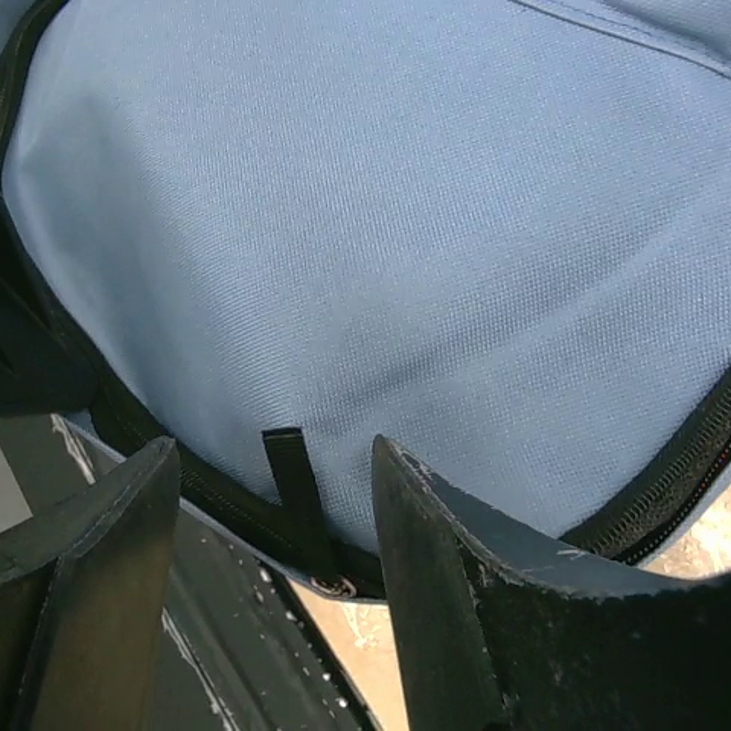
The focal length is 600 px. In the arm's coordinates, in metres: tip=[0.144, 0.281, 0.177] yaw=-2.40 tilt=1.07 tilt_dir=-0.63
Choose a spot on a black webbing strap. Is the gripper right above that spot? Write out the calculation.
Black webbing strap: at (285, 445)
Spot straight below the gripper: (299, 449)
Offset right in the picture ≈ -0.004 m
Offset up in the picture ≈ 0.001 m
Picture right, in the arm's axes = (cos(yaw), sin(yaw)) = (cos(-2.40), sin(-2.40)) = (-0.737, -0.675)
Picture up, in the arm's axes = (-sin(yaw), cos(yaw)) = (0.675, -0.737)
Move = offset right × picture right + offset up × picture up = -0.004 × (-0.737, -0.675) + 0.001 × (0.675, -0.737) = (0.004, 0.002) m
Target = tip + move = (0.144, 0.281) + (0.004, 0.002) = (0.148, 0.283) m
Distance to move = √(0.004² + 0.002²) = 0.004 m
Lined up (within 0.02 m)? 0.004 < 0.02, so yes
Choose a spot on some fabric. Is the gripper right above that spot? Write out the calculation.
Fabric: at (440, 227)
Spot straight below the gripper: (299, 449)
Offset right in the picture ≈ 0.042 m
Offset up in the picture ≈ 0.061 m
Picture right, in the arm's axes = (cos(yaw), sin(yaw)) = (cos(-2.40), sin(-2.40)) = (-0.737, -0.675)
Picture up, in the arm's axes = (-sin(yaw), cos(yaw)) = (0.675, -0.737)
Move = offset right × picture right + offset up × picture up = 0.042 × (-0.737, -0.675) + 0.061 × (0.675, -0.737) = (0.010, -0.073) m
Target = tip + move = (0.144, 0.281) + (0.010, -0.073) = (0.154, 0.208) m
Distance to move = √(0.010² + (-0.073)²) = 0.074 m
Lined up (within 0.02 m)? 0.074 ≥ 0.02, so no
